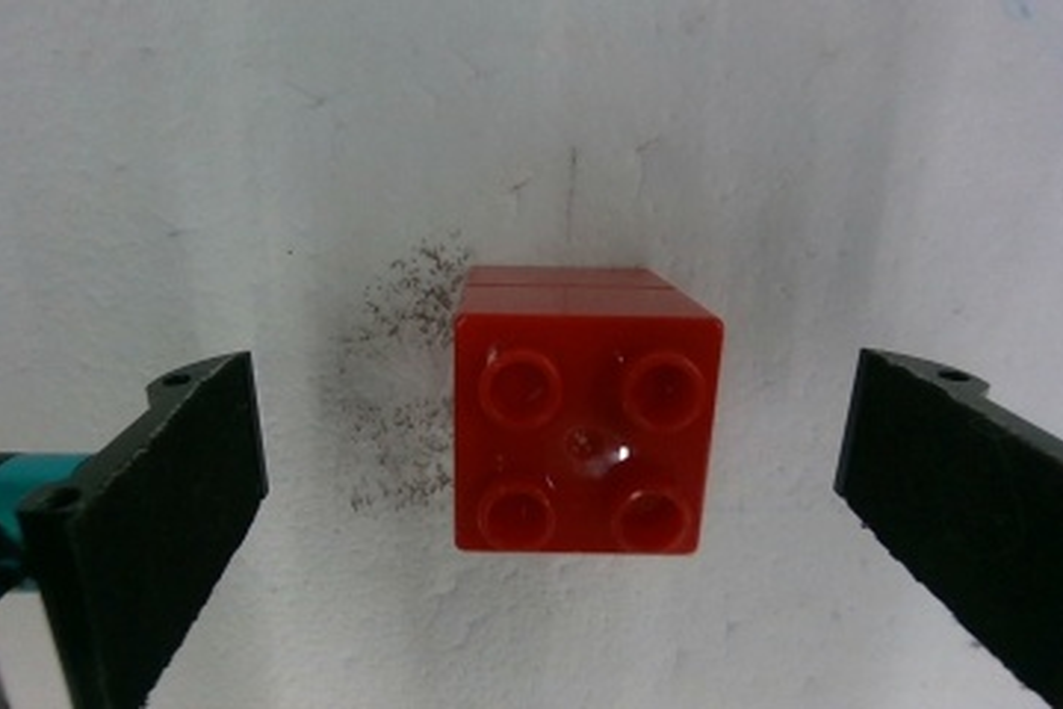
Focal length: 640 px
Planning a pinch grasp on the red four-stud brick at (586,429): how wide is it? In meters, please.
My estimate is 0.030 meters.
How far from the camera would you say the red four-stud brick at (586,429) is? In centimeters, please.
Depth: 7.6 centimeters.
